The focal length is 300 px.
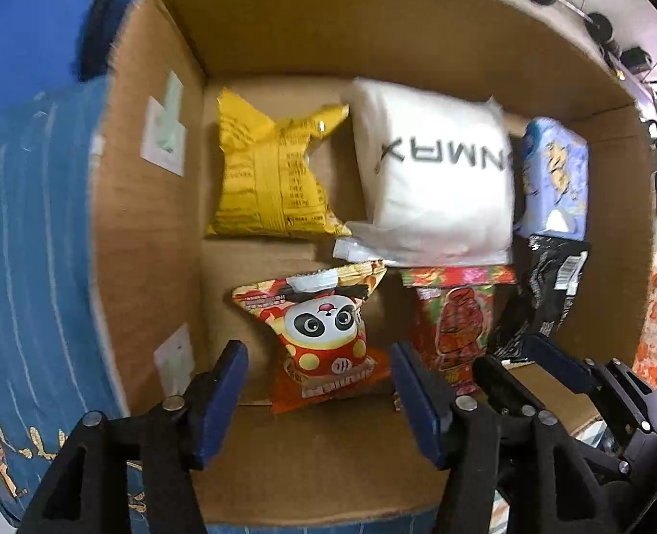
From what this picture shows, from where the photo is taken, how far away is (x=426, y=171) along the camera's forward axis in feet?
0.473

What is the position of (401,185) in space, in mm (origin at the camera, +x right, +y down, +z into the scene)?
(37, -41, 144)

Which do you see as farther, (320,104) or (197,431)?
(320,104)

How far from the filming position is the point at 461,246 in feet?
0.520

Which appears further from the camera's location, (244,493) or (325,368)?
(325,368)

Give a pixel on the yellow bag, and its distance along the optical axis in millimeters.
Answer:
(270, 176), 142 millimeters

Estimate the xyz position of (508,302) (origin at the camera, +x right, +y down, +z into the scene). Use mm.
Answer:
(134, 26, 190)

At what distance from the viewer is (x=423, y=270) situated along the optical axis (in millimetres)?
165

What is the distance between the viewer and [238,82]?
15.6 centimetres

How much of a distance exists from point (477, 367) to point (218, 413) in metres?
0.106

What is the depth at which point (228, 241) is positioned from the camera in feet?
0.550

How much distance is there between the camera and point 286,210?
0.146 m

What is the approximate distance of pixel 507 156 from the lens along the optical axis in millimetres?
149

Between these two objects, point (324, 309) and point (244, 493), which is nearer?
point (244, 493)

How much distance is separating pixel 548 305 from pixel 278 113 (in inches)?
8.87

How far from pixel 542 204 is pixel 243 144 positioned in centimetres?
18.7

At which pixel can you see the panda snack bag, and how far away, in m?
(323, 339), 0.156 m

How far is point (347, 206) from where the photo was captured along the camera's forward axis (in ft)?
0.581
